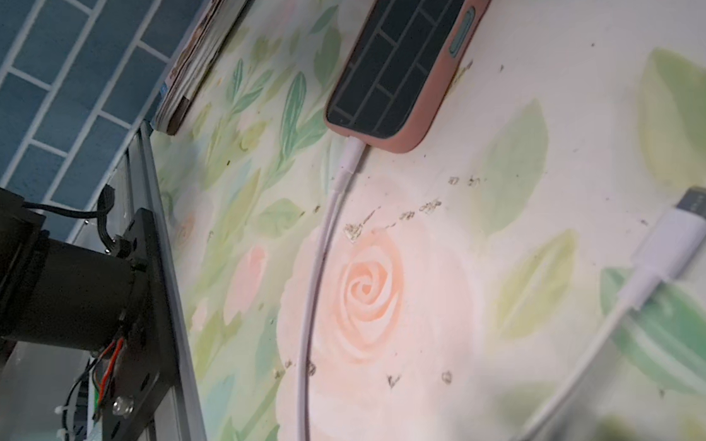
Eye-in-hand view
Q1. Find the real distance, not the image one, between pixel x=550, y=32 and pixel x=645, y=374.
A1. around 0.109 metres

Q2. i need the depth for pixel x=572, y=2
A2. around 0.139 metres

Q3. What's the distance from my viewpoint to pixel x=550, y=32?
A3. around 0.142 metres

Q4. How long would a straight line from pixel x=606, y=243 to pixel x=643, y=25 be?
A4. around 0.064 metres

Q5. What's the length of the vector from pixel x=443, y=397 to pixel x=572, y=2?
A5. around 0.132 metres

Q6. Depth check: is pixel x=443, y=397 in front of pixel x=144, y=423 from the camera's point of view? Return a boolean.
A6. true

Q7. 0.069 metres — is pixel x=606, y=243 closer than that to the camera? Return a boolean.
A7. false

